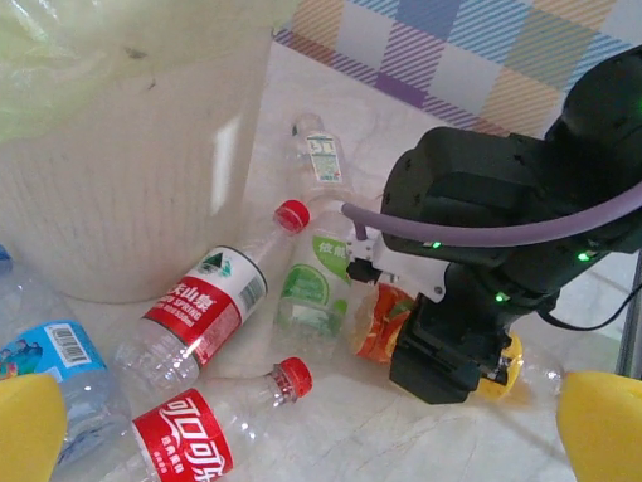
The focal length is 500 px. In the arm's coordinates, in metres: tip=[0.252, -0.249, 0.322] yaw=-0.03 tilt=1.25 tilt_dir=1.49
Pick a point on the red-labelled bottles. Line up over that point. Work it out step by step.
Red-labelled bottles: pixel (181, 451)
Going straight down, the gripper lands: below the image
Gap right in the image ≈ -0.044 m
Gap up in the image ≈ 0.075 m
Image right, in the arm's axes = (cos(yaw), sin(yaw)) = (cos(-0.03), sin(-0.03)) = (1.000, -0.030)
Image up, in the arm's axes = (-sin(yaw), cos(yaw)) = (0.030, 1.000)
Move = gap right × image right + gap up × image up = -0.044 × (1.000, -0.030) + 0.075 × (0.030, 1.000) = (-0.042, 0.076) m
New position = tip + move = (0.252, -0.249) + (-0.042, 0.076) = (0.210, -0.173) m
Distance to move = √((-0.042)² + 0.076²) = 0.087 m
Already lined up (within 0.02 m)? 0.087 ≥ 0.02, so no
